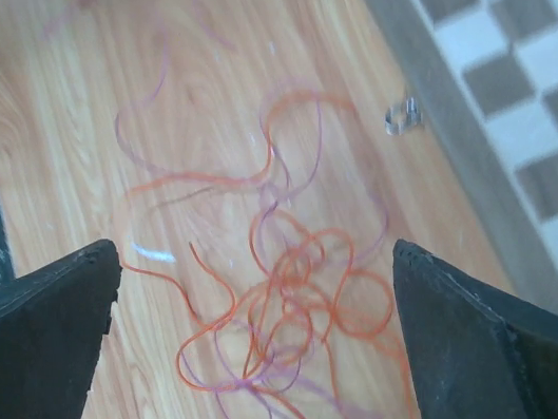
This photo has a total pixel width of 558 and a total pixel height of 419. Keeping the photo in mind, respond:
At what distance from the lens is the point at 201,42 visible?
0.318 meters

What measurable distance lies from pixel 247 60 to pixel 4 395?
0.264 metres

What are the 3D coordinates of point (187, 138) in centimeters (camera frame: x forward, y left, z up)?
(31.1, 6.4, 4.9)

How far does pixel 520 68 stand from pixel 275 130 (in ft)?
0.477

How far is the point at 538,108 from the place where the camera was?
241 mm

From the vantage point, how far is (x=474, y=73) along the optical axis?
0.251 meters

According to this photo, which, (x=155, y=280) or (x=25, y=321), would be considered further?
(x=155, y=280)

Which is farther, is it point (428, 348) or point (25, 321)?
point (428, 348)

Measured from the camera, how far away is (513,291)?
253mm

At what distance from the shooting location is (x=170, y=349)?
0.296 metres

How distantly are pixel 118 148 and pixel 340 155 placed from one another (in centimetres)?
15.9

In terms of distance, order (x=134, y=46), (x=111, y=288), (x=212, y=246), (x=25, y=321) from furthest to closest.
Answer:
(x=134, y=46)
(x=212, y=246)
(x=111, y=288)
(x=25, y=321)

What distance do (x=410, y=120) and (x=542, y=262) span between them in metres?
0.107

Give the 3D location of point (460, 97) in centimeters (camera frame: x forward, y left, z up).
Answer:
(25.1, -10.1, 6.2)

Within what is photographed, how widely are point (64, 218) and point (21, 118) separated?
92 mm

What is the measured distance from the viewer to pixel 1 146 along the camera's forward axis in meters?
0.346

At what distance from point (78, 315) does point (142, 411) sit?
8.25 inches

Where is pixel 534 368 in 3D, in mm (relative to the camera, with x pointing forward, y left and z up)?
(69, -39, -24)

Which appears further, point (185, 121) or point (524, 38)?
point (185, 121)

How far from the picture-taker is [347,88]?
0.291 metres

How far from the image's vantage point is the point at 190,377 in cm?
29.1

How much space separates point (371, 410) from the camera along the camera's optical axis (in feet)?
0.868

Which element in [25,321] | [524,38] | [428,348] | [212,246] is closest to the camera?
[25,321]
